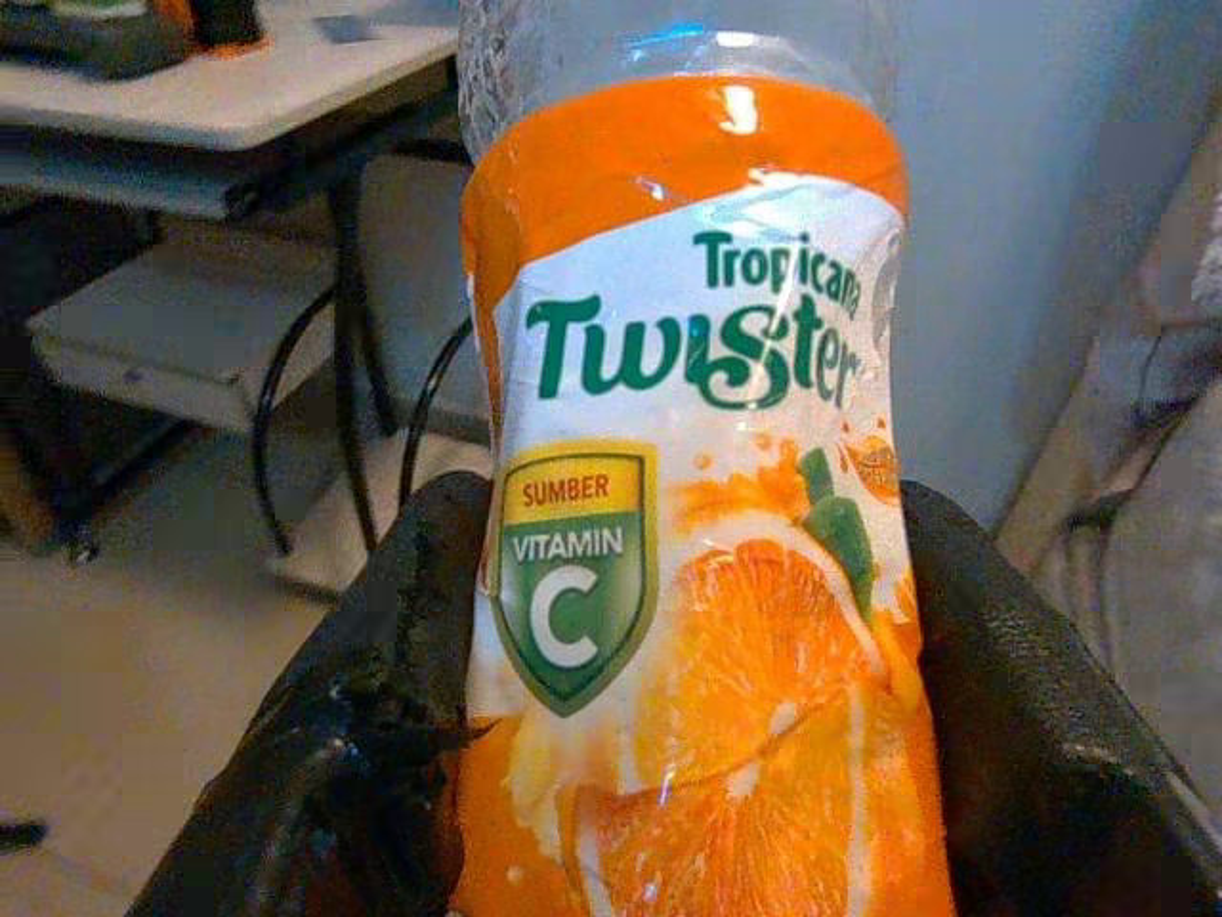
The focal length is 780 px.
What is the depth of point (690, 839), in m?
0.060
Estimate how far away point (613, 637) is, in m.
0.065
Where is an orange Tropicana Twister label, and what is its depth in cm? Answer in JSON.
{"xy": [688, 553], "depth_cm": 6.6}
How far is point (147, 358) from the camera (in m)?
0.909
